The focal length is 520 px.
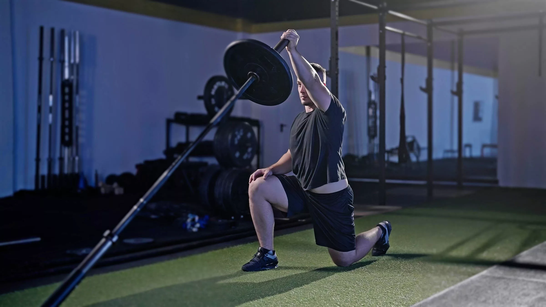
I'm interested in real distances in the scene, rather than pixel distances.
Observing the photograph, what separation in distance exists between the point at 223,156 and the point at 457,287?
1.46 meters

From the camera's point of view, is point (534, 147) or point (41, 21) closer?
point (534, 147)

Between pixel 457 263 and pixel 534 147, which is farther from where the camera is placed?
pixel 457 263

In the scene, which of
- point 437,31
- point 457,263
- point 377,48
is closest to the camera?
point 457,263

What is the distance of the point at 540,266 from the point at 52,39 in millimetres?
6422

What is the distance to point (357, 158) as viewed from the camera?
7.13ft

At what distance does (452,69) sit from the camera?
7.81m

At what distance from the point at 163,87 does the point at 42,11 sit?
222 cm

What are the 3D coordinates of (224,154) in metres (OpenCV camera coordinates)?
(-0.29, 0.01, 3.12)

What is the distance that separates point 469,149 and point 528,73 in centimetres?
1044

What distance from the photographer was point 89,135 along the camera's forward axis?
25.3ft

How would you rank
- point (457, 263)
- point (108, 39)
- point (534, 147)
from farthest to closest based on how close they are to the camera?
point (108, 39)
point (457, 263)
point (534, 147)

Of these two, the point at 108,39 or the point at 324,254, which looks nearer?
the point at 324,254

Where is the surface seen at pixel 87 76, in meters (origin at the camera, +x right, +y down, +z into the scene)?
(-2.74, -1.13, 7.70)

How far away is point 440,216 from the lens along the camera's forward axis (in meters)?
3.77

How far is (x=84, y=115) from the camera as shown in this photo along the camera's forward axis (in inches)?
301

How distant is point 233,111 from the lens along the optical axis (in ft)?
29.9

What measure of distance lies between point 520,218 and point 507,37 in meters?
4.04

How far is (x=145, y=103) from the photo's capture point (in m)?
8.47

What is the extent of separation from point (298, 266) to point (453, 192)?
5.54 metres

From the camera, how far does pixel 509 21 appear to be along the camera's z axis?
6145mm

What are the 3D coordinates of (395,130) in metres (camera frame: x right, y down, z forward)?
(0.77, -0.14, 3.29)

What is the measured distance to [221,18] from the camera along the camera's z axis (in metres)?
1.32
